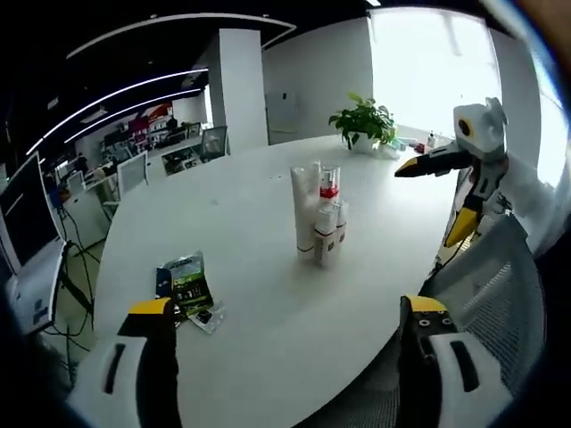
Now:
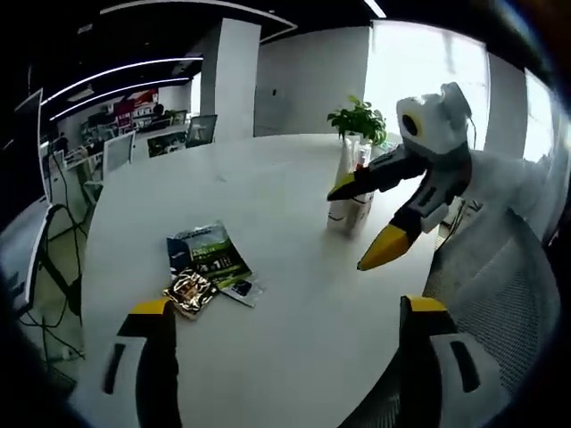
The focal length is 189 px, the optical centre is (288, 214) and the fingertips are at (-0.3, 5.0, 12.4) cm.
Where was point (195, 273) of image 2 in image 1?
[172, 301]
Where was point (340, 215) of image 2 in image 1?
[308, 245]
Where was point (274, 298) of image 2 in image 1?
[232, 326]
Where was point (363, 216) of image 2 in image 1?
[332, 246]
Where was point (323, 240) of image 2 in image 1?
[293, 269]
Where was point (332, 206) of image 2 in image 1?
[299, 236]
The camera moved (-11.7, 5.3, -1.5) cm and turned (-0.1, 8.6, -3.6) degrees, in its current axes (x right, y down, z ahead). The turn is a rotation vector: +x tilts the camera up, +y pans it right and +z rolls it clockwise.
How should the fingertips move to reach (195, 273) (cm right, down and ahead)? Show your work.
In image 1: (172, 301)
Lens distortion: too large to triangulate
Estimated depth ≈ 24.4 cm
Right of the camera ≈ -13.7 cm
Down from the camera ≈ 8.7 cm
Offset = (right, down, depth) - fingertips = (-13.7, 8.7, 24.4) - (-0.3, 5.0, 12.4) = (-13.4, 3.7, 12.0) cm
Between the fingers? no
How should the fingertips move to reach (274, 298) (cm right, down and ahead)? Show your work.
In image 1: (232, 326)
Lens distortion: too large to triangulate
Estimated depth ≈ 23.2 cm
Right of the camera ≈ -1.9 cm
Down from the camera ≈ 11.1 cm
Offset = (right, down, depth) - fingertips = (-1.9, 11.1, 23.2) - (-0.3, 5.0, 12.4) = (-1.6, 6.1, 10.8) cm
Between the fingers? no
